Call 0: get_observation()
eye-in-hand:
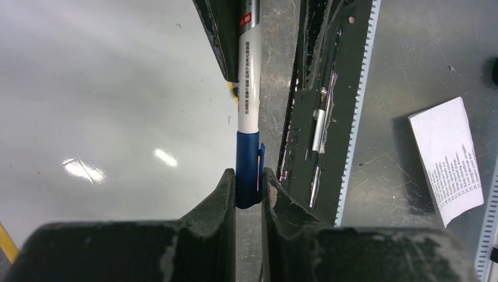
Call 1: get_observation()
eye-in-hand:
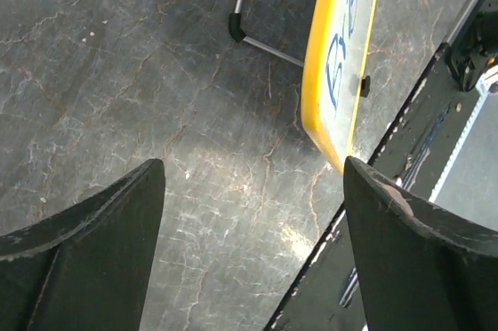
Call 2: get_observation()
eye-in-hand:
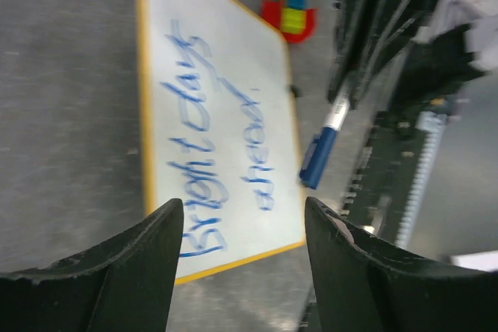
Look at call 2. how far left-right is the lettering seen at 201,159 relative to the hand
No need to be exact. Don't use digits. five centimetres left
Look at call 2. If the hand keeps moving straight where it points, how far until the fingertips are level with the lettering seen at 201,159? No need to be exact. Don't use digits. thirteen centimetres
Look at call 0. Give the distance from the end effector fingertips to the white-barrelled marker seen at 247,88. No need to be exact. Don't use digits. six centimetres
